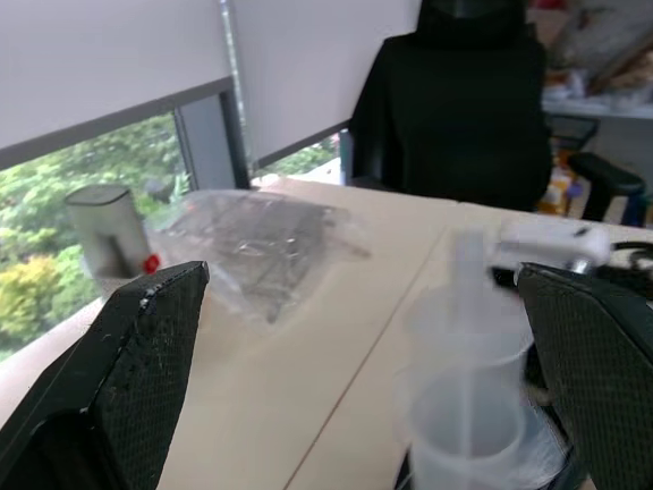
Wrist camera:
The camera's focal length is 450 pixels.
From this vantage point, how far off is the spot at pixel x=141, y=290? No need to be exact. Estimated at 8 cm.
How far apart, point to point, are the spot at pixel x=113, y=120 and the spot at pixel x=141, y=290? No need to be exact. Looks like 81 cm.
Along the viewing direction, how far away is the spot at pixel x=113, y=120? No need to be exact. About 77 cm.
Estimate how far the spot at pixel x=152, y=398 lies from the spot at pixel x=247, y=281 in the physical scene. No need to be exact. Best guess: 42 cm.
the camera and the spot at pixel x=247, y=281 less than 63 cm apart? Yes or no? yes
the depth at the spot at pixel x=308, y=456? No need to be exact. About 37 cm from the camera.
